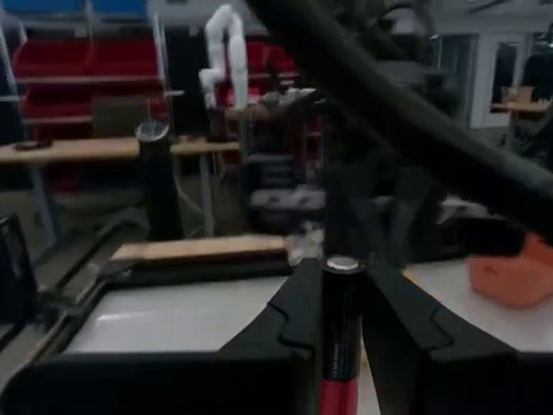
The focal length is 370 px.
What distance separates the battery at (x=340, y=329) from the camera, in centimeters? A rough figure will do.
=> Around 9 cm.
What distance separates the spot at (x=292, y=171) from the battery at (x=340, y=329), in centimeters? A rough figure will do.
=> approx 18 cm
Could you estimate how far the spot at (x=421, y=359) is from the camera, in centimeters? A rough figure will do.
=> 6 cm.
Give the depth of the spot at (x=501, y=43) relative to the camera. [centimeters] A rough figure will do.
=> It's about 496 cm away.
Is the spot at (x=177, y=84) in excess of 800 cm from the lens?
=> no
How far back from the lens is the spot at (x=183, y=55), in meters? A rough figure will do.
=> The spot at (x=183, y=55) sits about 3.47 m away.
